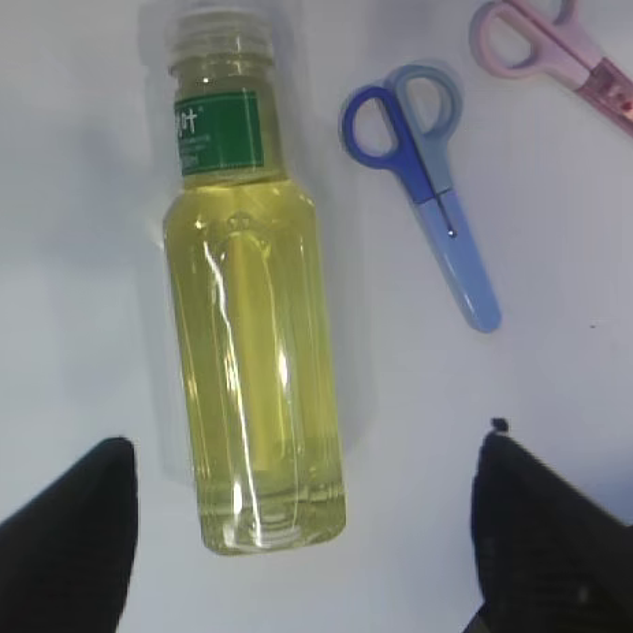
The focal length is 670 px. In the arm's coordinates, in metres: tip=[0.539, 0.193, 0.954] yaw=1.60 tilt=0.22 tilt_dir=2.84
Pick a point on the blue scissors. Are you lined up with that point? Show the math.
Blue scissors: at (417, 160)
Going straight down, the gripper lands at: (277, 342)
Gap right in the picture ≈ 0.064 m
Gap up in the picture ≈ 0.070 m
Picture right, in the arm's axes = (cos(yaw), sin(yaw)) = (cos(1.60), sin(1.60)) = (-0.029, 1.000)
Picture up, in the arm's axes = (-sin(yaw), cos(yaw)) = (-1.000, -0.029)
Move = gap right * picture right + gap up * picture up = 0.064 * (-0.029, 1.000) + 0.070 * (-1.000, -0.029) = (-0.072, 0.062) m
New position = tip + move = (0.539, 0.193) + (-0.072, 0.062) = (0.467, 0.255) m
Distance to move = sqrt((-0.072)^2 + 0.062^2) = 0.095 m
Lined up (within 0.02 m)? 0.095 >= 0.02, so no
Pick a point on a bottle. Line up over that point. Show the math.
Bottle: at (241, 229)
Going straight down, the gripper lands at: (277, 342)
Gap right in the picture ≈ -0.014 m
Gap up in the picture ≈ 0.042 m
Picture right, in the arm's axes = (cos(yaw), sin(yaw)) = (cos(1.60), sin(1.60)) = (-0.029, 1.000)
Picture up, in the arm's axes = (-sin(yaw), cos(yaw)) = (-1.000, -0.029)
Move = gap right * picture right + gap up * picture up = -0.014 * (-0.029, 1.000) + 0.042 * (-1.000, -0.029) = (-0.042, -0.015) m
New position = tip + move = (0.539, 0.193) + (-0.042, -0.015) = (0.497, 0.178) m
Distance to move = sqrt((-0.042)^2 + (-0.015)^2) = 0.045 m
Lined up before moving (within 0.02 m)? 0.045 >= 0.02, so no
